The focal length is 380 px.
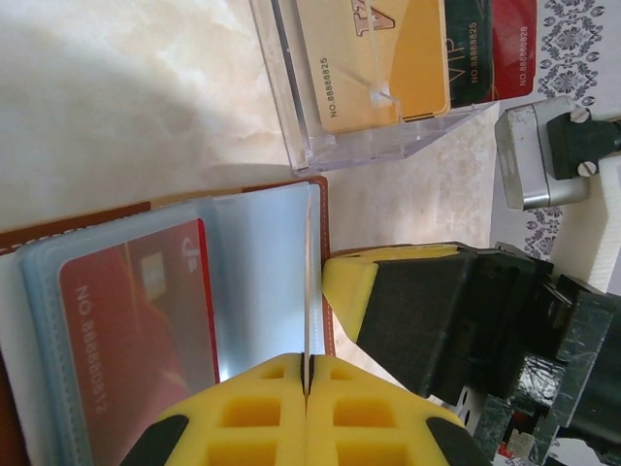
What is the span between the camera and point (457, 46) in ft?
0.546

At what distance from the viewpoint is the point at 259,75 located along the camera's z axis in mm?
150

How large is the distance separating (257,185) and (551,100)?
0.378 ft

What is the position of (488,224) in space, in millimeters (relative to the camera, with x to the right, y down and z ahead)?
(255, -16, 526)

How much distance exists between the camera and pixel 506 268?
0.141 m

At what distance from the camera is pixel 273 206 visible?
15.3cm

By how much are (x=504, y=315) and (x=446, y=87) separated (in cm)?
9.5

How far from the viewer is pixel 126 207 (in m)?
0.112

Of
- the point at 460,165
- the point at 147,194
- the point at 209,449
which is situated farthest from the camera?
the point at 460,165

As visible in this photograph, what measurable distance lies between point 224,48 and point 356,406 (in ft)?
0.408

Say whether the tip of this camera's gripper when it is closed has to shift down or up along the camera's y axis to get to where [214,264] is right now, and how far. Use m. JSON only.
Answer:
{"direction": "up", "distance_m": 0.024}

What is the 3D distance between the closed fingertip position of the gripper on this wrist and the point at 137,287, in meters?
0.051

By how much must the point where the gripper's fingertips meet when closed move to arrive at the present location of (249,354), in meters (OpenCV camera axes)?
(-0.022, 0.012, 0.055)

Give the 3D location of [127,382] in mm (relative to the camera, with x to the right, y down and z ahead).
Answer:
(-48, 40, 103)

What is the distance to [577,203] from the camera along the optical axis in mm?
144

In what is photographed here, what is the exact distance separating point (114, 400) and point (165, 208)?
0.054m

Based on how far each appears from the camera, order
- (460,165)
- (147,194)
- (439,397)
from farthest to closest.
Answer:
(460,165) → (439,397) → (147,194)

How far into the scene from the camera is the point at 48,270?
0.084m

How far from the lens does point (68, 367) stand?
9.0cm

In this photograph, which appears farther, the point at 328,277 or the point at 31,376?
the point at 328,277

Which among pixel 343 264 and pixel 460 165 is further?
pixel 460 165

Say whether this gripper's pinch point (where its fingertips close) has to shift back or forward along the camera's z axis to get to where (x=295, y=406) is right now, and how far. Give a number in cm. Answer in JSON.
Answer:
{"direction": "back", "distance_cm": 2.7}

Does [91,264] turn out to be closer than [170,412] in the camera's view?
No

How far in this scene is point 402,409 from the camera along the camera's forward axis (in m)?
0.066

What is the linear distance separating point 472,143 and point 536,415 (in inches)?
13.92

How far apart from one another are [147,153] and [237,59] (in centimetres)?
5.3

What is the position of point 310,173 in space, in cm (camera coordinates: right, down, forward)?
(0.3, -3.0, 18.4)
